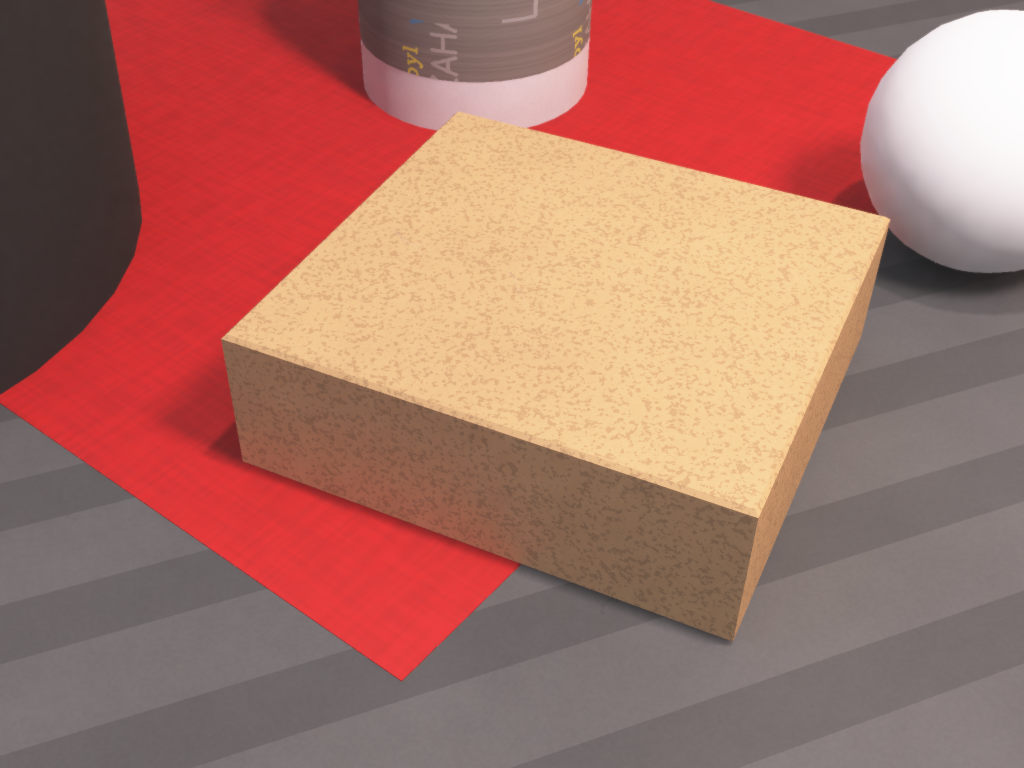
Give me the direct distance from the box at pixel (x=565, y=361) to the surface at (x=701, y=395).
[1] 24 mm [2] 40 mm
[1]
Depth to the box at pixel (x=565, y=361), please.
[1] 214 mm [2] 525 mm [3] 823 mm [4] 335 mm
[1]
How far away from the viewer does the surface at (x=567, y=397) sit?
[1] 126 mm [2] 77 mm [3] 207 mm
[3]
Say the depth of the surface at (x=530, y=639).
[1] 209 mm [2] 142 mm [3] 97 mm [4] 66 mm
[1]
